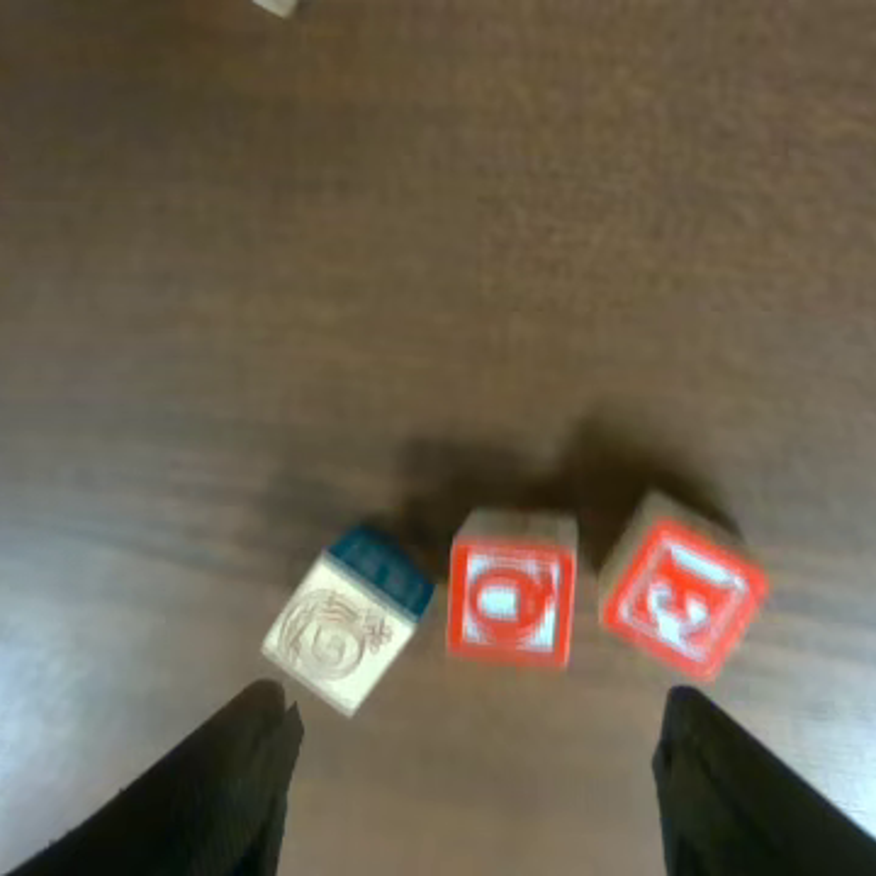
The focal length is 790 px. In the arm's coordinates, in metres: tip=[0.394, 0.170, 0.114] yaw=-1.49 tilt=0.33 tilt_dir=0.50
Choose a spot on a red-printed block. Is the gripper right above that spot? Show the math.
Red-printed block: at (512, 558)
Where the gripper would land: (529, 529)
Offset right in the picture ≈ -0.003 m
Offset up in the picture ≈ -0.006 m
Picture right, in the arm's axes = (cos(yaw), sin(yaw)) = (cos(-1.49), sin(-1.49)) = (0.081, -0.997)
Picture up, in the arm's axes = (-sin(yaw), cos(yaw)) = (0.997, 0.081)
Move = offset right × picture right + offset up × picture up = -0.003 × (0.081, -0.997) + (-0.006) × (0.997, 0.081) = (-0.006, 0.003) m
Target = tip + move = (0.394, 0.170) + (-0.006, 0.003) = (0.388, 0.173) m
Distance to move = √((-0.006)² + 0.003²) = 0.007 m
Lined up (within 0.02 m)? 0.007 < 0.02, so yes
